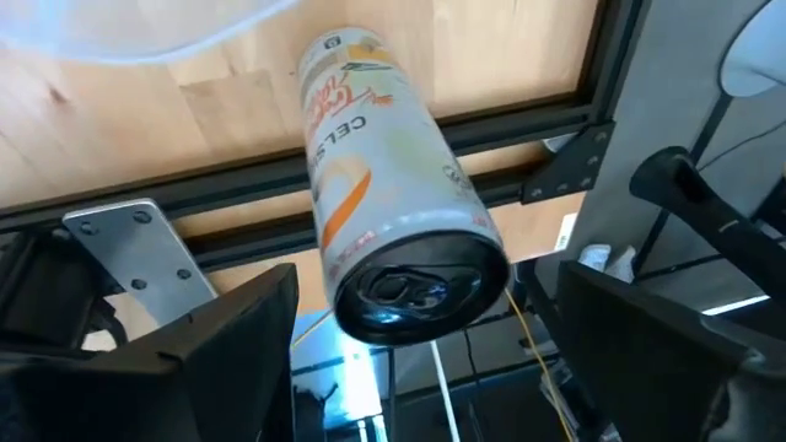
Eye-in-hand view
Suppose the metal bracket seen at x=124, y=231 were carried across to the other side of the gripper. Would the gripper then be to the left of it, as the camera sees it?

Yes.

The metal bracket would fall on which page of a book spread, right or left, if the image is printed mirrored?

Right.

